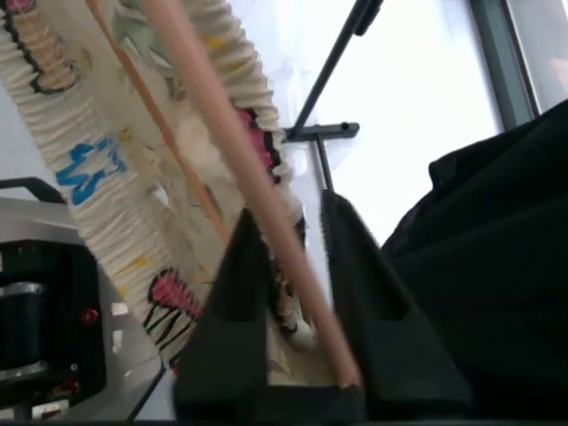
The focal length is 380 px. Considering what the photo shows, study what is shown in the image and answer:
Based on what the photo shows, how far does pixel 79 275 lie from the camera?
73.8 cm

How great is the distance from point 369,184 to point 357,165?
73mm

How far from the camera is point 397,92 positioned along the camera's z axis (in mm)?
1391

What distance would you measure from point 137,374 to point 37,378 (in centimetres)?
17.4

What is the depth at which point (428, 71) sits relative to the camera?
1447 mm

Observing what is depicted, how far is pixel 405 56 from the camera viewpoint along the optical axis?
4.724 feet

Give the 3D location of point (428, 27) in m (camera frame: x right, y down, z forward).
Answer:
(0.556, -0.713, 1.498)

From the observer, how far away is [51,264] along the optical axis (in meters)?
0.73

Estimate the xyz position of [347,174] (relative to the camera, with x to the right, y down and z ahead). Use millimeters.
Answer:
(203, -124, 1257)

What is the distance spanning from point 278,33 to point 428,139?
639mm

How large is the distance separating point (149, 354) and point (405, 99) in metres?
1.17

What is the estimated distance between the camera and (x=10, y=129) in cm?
100.3

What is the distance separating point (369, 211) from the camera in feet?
4.06

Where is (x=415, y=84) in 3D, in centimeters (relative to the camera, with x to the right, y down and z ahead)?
(47.8, -46.7, 141.9)

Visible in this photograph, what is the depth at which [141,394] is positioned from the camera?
692 mm

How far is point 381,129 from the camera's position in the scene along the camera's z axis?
1.33 meters

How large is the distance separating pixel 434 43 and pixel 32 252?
1.50 m
